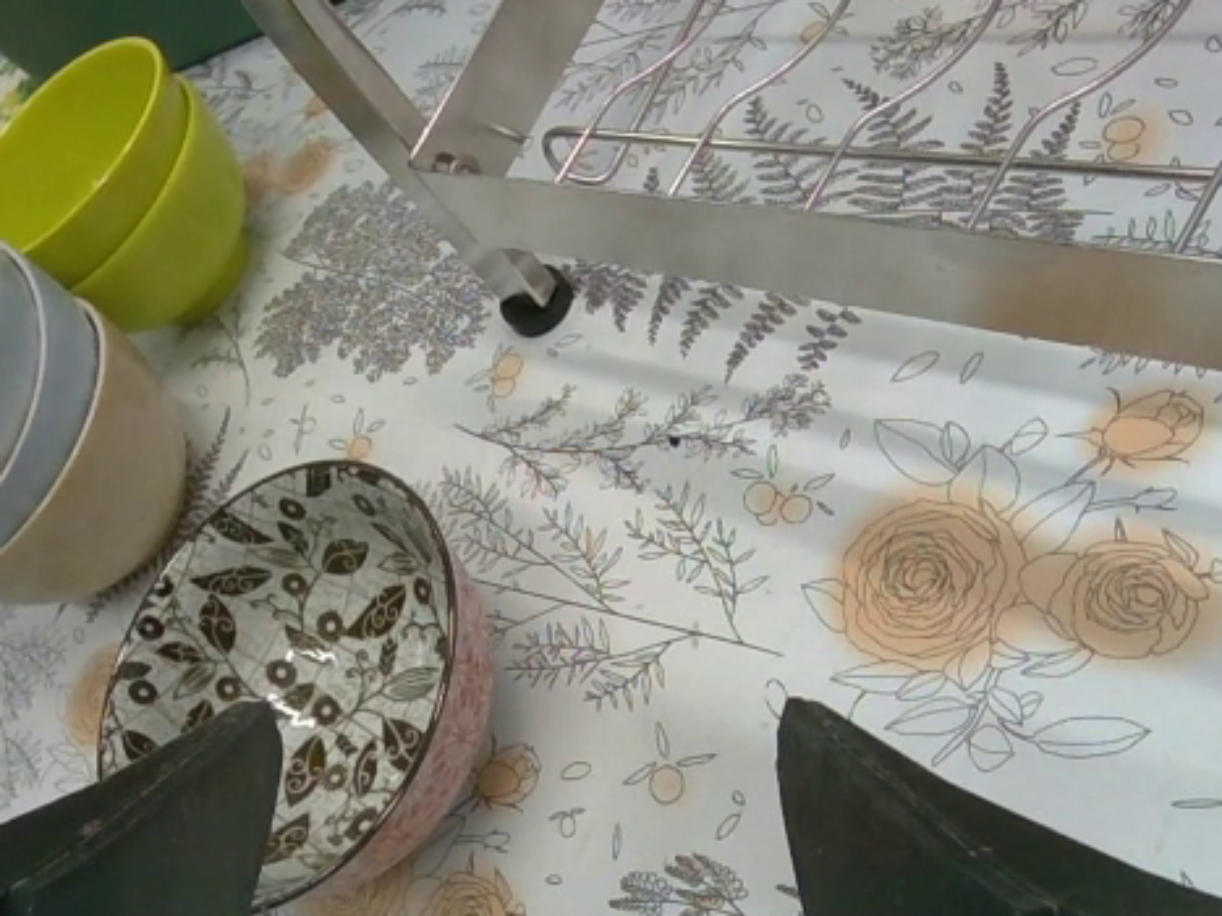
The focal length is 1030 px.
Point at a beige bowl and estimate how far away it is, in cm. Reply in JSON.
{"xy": [105, 516], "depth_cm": 34.7}
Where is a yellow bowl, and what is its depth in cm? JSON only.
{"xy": [176, 268], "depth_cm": 39.4}
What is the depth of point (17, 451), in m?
0.311
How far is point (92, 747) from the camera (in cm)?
36.8
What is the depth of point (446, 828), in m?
0.276
